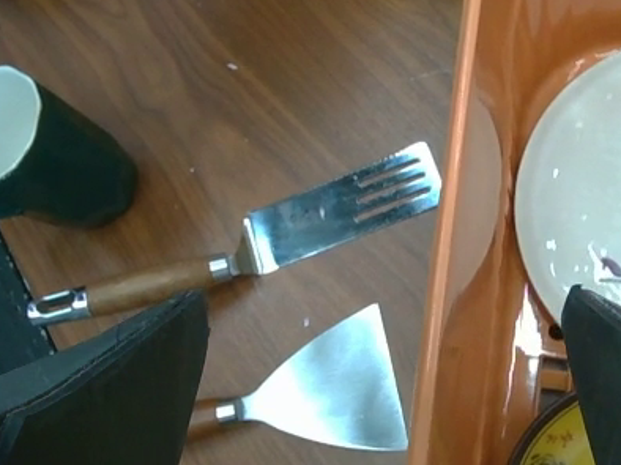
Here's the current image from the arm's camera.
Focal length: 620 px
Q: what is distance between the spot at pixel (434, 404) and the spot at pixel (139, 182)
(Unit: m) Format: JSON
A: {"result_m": 0.345}
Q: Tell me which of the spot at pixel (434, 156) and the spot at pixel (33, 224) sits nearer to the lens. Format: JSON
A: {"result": "spot at pixel (434, 156)"}
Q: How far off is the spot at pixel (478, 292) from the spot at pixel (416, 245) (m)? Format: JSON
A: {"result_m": 0.128}
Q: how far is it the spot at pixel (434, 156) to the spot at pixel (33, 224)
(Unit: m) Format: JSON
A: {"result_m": 0.319}
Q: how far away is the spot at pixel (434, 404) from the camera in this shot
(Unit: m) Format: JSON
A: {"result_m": 0.208}
